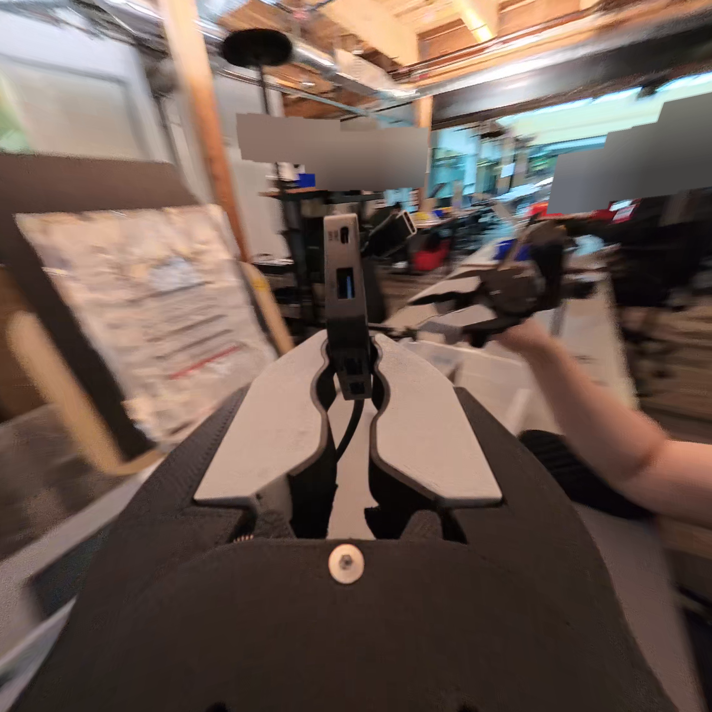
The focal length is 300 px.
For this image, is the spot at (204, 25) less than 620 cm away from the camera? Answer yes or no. yes
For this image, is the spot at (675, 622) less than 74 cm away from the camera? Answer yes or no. yes
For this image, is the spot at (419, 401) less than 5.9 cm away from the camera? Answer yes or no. no
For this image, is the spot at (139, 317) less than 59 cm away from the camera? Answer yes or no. yes
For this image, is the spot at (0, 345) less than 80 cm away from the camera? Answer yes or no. no
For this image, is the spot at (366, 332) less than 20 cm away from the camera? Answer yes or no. yes
